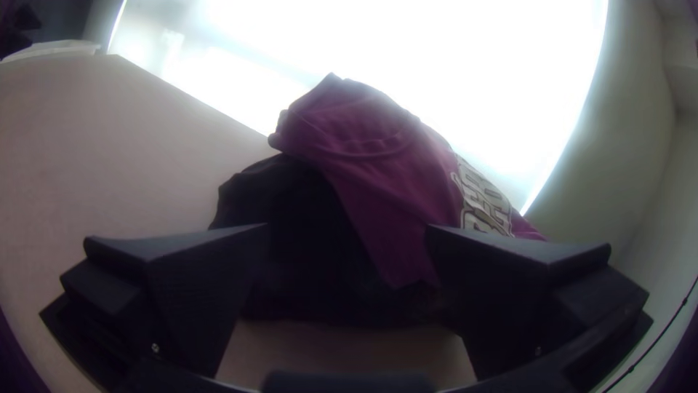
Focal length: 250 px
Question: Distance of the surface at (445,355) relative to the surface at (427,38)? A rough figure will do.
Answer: Approximately 69 cm.

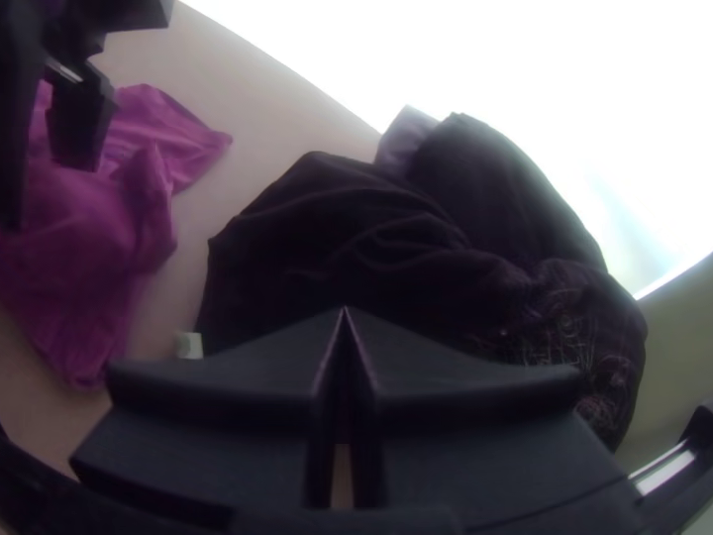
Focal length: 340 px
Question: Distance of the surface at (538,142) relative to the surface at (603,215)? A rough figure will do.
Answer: Approximately 21 cm.

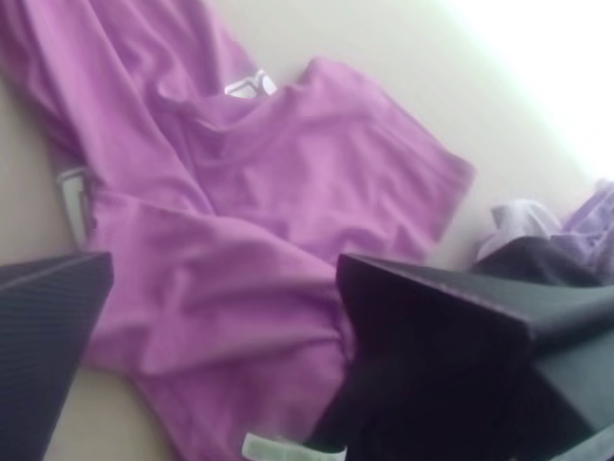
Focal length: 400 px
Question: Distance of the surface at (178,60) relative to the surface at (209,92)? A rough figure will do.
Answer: Approximately 3 cm.

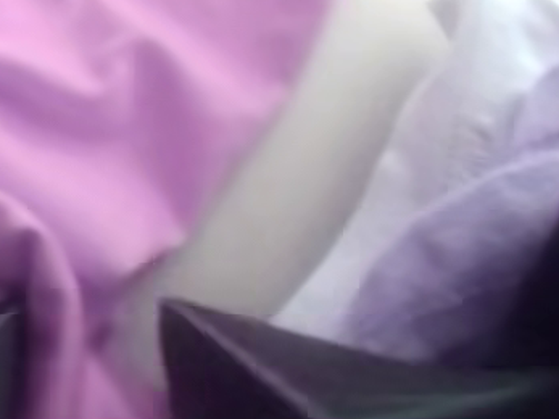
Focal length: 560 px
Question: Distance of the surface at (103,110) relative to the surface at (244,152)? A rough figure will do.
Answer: Approximately 3 cm.

